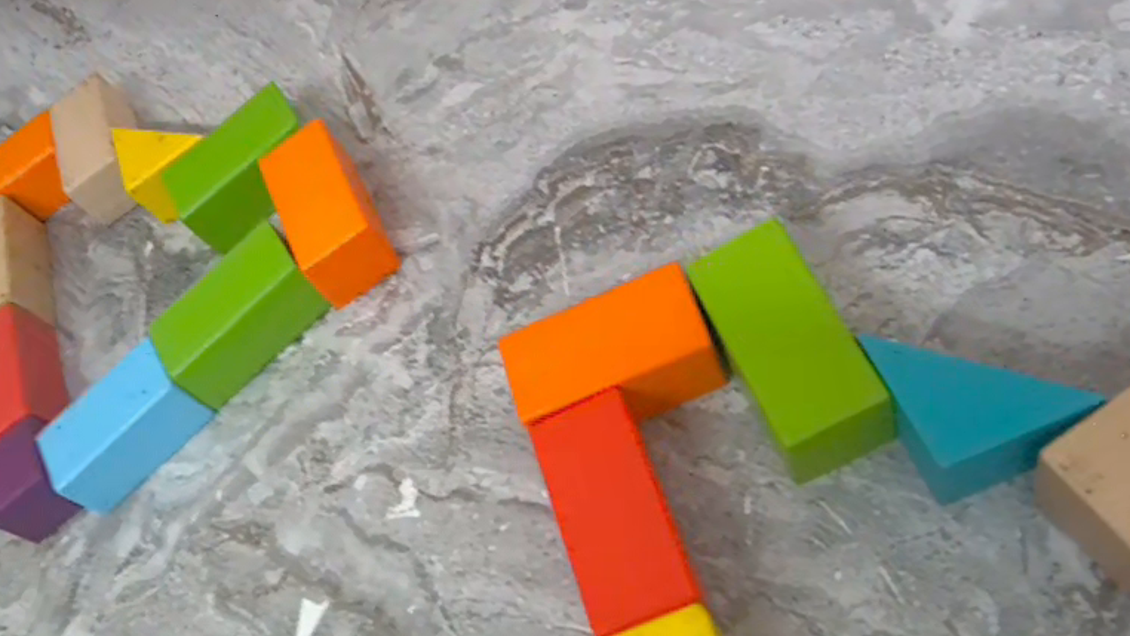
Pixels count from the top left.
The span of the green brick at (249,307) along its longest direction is 5.9 centimetres.
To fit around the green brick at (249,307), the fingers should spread 3.8 centimetres.
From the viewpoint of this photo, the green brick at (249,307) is 36.3 centimetres away.
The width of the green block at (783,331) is 3.0 centimetres.
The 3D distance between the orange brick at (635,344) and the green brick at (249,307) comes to 14.4 centimetres.
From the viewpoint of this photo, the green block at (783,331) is 27.4 centimetres away.
